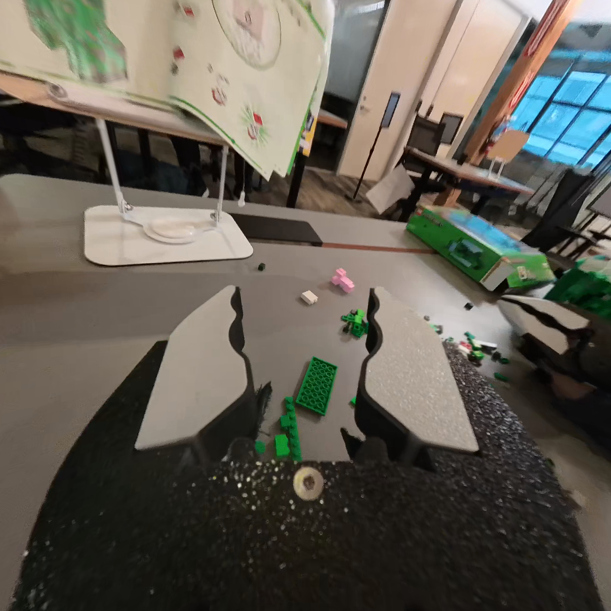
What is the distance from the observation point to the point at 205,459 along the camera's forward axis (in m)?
0.07

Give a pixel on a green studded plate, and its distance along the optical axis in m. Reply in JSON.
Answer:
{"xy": [316, 385], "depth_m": 0.273}

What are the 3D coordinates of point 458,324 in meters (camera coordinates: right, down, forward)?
(0.267, 0.033, 0.449)

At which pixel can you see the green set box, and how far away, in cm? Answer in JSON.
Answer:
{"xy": [476, 244], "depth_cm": 59.6}

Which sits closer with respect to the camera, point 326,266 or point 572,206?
point 326,266

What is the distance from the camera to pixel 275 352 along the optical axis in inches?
11.71

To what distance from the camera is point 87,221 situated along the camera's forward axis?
0.38 metres

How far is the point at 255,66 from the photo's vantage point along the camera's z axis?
0.944ft

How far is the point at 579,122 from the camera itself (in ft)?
13.21

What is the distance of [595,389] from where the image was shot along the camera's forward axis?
302 millimetres

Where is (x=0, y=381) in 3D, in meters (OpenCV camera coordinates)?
(-0.242, 0.060, 0.203)

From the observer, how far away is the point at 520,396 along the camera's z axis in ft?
1.17

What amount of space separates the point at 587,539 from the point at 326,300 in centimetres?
35.6

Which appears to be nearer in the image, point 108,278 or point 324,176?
point 108,278

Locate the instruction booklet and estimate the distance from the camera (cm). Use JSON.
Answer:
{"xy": [198, 66], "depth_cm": 25.3}

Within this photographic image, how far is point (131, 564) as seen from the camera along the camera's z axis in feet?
0.13

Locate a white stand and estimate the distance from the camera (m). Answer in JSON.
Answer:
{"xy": [165, 238], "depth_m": 0.389}

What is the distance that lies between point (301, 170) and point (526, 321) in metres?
1.98

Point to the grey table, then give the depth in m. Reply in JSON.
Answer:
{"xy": [99, 314], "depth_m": 0.272}

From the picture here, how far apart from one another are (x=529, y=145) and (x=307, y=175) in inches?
157.96

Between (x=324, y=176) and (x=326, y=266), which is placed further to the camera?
(x=324, y=176)

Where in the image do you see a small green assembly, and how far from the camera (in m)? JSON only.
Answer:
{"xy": [355, 322], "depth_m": 0.366}

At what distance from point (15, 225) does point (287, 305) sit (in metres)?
0.37
